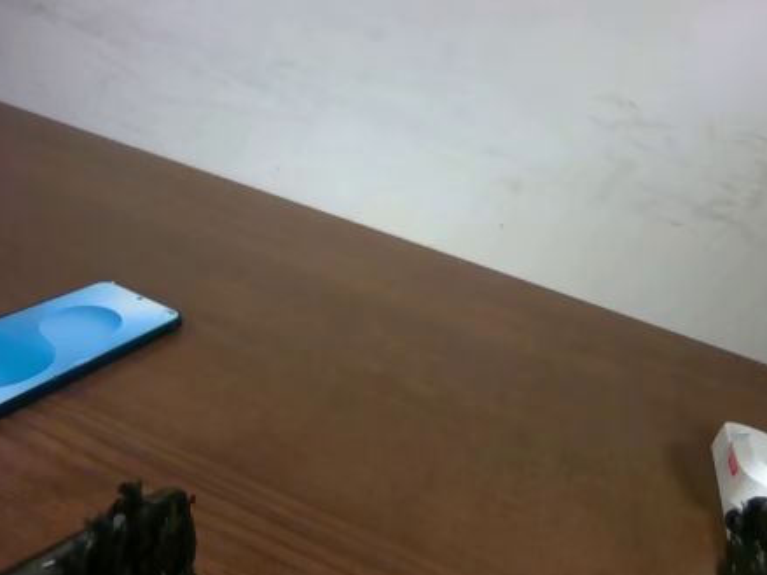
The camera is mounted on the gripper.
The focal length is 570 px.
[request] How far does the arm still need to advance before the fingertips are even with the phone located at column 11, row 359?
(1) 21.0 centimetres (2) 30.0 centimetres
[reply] 1
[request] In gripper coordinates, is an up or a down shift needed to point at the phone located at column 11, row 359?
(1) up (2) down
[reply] 2
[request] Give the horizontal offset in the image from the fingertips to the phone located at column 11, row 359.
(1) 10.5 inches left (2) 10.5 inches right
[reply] 1
